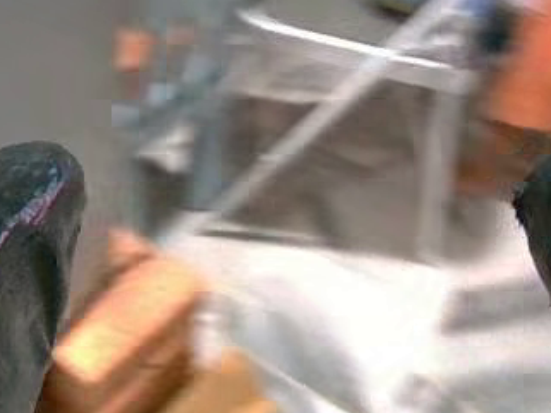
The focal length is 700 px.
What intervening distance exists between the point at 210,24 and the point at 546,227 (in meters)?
0.891

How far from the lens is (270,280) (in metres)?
1.120

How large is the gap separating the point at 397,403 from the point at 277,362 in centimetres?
17.5

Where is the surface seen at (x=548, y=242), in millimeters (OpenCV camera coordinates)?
(38, 5, 98)

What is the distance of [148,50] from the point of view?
831 mm

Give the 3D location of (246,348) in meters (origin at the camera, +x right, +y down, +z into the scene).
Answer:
(-0.043, 0.202, 1.015)

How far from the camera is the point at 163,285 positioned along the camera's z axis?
0.849 metres

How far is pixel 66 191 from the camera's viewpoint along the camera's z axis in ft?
0.282

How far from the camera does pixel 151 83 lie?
0.884 metres

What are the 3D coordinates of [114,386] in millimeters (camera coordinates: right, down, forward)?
(-180, 199, 784)

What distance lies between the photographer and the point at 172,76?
0.939 meters

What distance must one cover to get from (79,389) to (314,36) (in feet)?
1.820

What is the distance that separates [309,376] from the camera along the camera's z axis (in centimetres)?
100.2

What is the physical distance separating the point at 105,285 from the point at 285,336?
32.5cm

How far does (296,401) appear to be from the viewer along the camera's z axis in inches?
38.17

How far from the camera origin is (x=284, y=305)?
1086 millimetres
